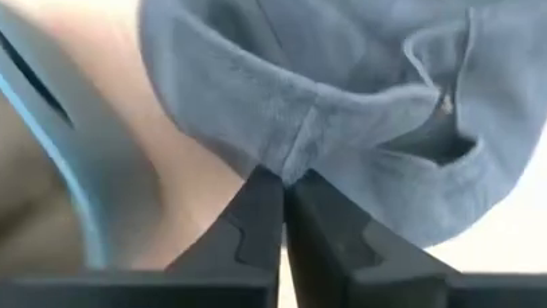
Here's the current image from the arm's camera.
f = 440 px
The camera is separated from the point at (333, 6) by 7.0 inches.
The point at (153, 132) is at a depth of 8.4 inches.
The depth at the point at (317, 244) is 3.0 inches.
Looking at the point at (368, 32) and the point at (57, 43), the one further back is the point at (57, 43).
Taking depth into account, the point at (153, 132) and the point at (57, 43) are 2.7 inches apart.
